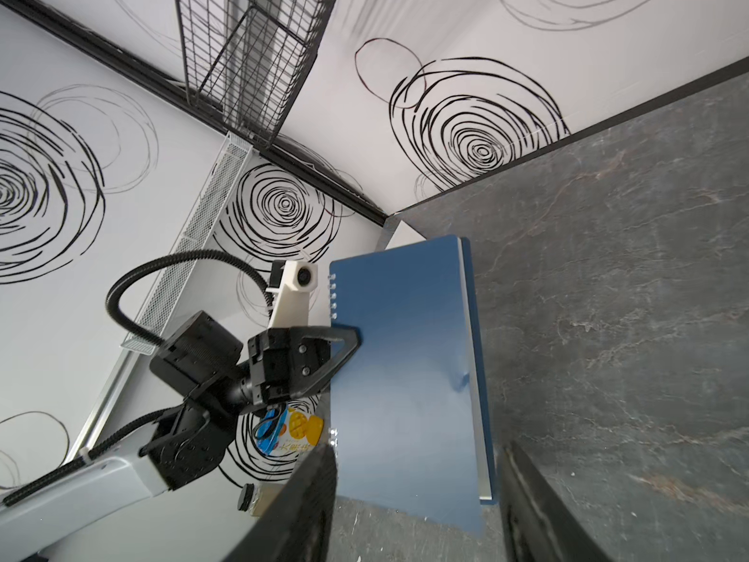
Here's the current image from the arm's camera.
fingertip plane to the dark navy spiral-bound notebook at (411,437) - 122 mm
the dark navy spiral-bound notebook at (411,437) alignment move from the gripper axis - Left 6 mm, down 148 mm
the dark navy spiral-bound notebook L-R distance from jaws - Left 6 mm
